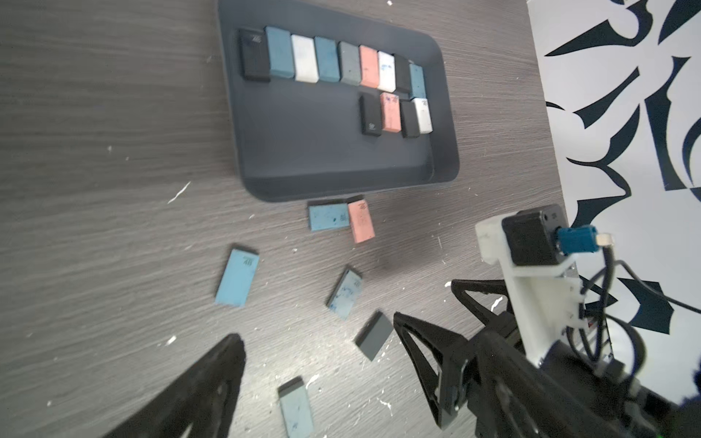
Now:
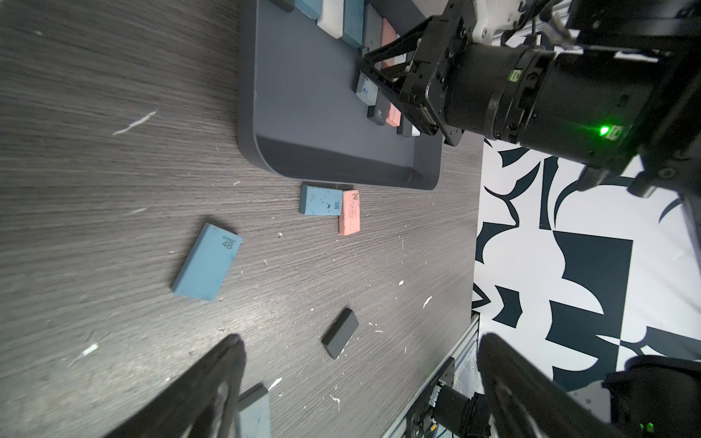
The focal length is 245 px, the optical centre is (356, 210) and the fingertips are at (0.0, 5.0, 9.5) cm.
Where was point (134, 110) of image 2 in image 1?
[178, 184]
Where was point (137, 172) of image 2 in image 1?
[185, 222]
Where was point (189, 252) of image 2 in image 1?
[223, 271]
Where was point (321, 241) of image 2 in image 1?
[336, 251]
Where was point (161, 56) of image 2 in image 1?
[189, 147]
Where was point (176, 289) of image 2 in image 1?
[215, 298]
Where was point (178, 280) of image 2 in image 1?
[217, 293]
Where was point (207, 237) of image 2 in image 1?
[232, 259]
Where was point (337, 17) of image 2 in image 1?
[311, 67]
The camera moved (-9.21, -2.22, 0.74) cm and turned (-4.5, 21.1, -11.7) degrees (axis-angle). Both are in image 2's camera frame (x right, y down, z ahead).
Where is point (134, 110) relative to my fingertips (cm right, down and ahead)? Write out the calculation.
In image 1: (178, 184)
Lens distortion: small
Corrected for the turn = (178, 184) rotated by (4.5, -21.1, 11.7) degrees = (-11, 80)
Parallax in x = -11 - 134 = -145 px
Pixels from centre = -11 - 356 = -367 px
Depth = (focal length * move right - pixels from centre * move ahead) / parallax = (245 * (-9.21) - (-367) * 0.74) / (-145) = (-2256.45 - (-271.58)) / (-145) = -1984.87 / (-145) = 13.7 cm
Right of the camera ~ -12.5 cm
Down from the camera ~ -5.3 cm
From the fingertips = (right, down, depth) - fingertips = (-12.5, -5.3, 13.7) - (0.0, 5.0, 9.5) = (-12.5, -10.3, 4.2) cm
Between the fingers? no
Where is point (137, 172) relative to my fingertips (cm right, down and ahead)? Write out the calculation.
In image 1: (185, 222)
Lens distortion: small
Corrected for the turn = (185, 222) rotated by (4.5, -21.1, 11.7) degrees = (-4, 140)
Parallax in x = -4 - 137 = -141 px
Pixels from centre = -4 - 356 = -360 px
Depth = (focal length * move right - pixels from centre * move ahead) / parallax = (245 * (-9.21) - (-360) * 0.74) / (-141) = (-2256.45 - (-266.4)) / (-141) = -1990.05 / (-141) = 14.1 cm
Right of the camera = (x - centre x) * depth / focal length = (137 - 356) * 14.1 / 245 = -12.6 cm
Down from the camera = (y - centre y) * depth / focal length = (172 - 210) * 14.1 / 245 = -2.2 cm
From the fingertips = (right, down, depth) - fingertips = (-12.6, -2.2, 14.1) - (0.0, 5.0, 9.5) = (-12.6, -7.2, 4.6) cm
Between the fingers? no
